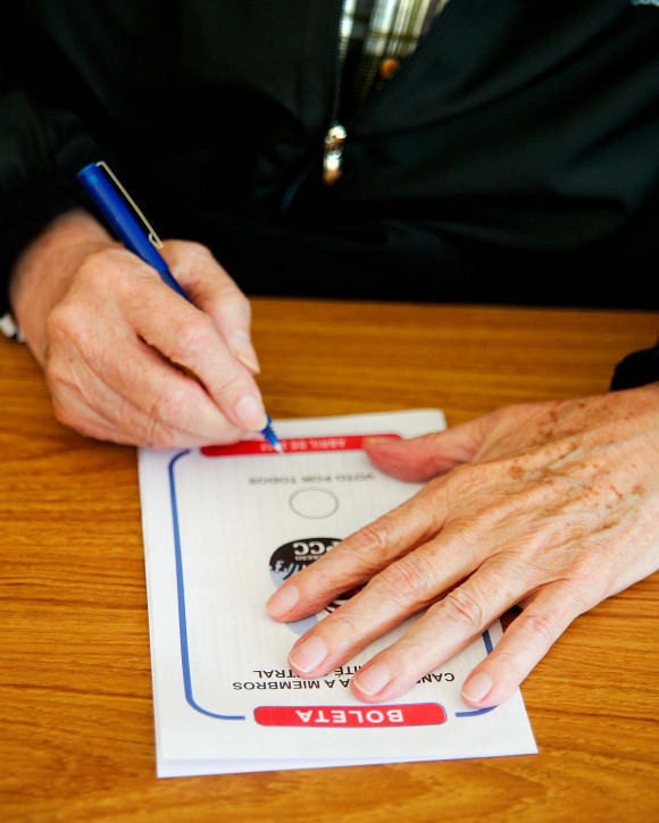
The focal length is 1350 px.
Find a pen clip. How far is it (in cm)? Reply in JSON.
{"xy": [133, 204], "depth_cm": 50.4}
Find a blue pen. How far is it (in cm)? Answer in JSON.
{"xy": [139, 238], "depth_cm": 50.5}
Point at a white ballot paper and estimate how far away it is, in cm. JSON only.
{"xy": [234, 631], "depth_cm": 44.4}
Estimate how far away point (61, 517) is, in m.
0.481
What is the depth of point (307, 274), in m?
0.648
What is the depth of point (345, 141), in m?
0.591
